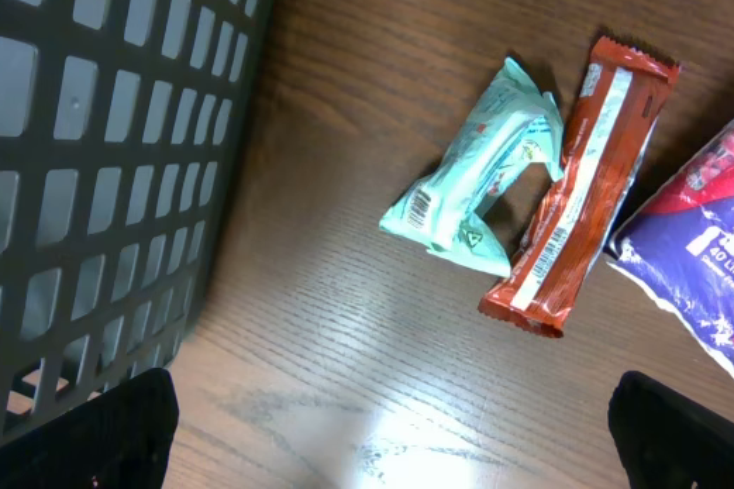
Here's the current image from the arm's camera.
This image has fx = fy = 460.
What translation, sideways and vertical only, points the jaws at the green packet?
About 2.5 inches right and 0.6 inches up.
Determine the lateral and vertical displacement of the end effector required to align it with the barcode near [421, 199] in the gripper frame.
It's 0.7 inches right and 0.9 inches down in the gripper's frame.
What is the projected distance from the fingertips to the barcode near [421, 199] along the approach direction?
6.8 inches forward.
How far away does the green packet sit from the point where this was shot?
I'd estimate 9.4 inches.
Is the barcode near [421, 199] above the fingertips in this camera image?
Yes.
